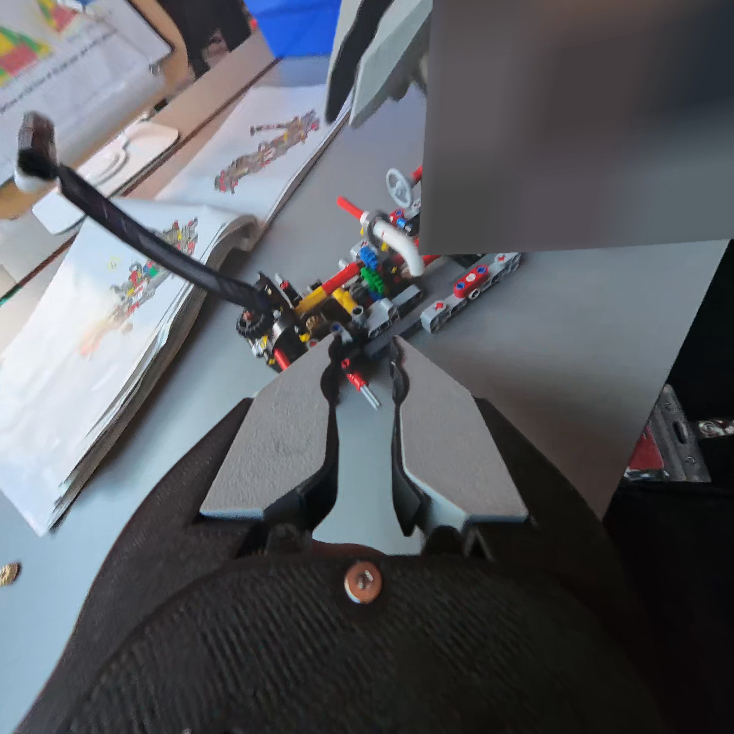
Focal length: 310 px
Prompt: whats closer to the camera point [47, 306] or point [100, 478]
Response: point [100, 478]

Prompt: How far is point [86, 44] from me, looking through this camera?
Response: ~34.2 cm

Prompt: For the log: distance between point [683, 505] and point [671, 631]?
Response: ~7.6 cm

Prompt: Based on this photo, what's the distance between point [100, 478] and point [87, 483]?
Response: ~1.1 cm

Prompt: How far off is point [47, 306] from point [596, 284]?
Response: ~46.5 cm

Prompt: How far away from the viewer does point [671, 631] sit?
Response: ~18.6 cm

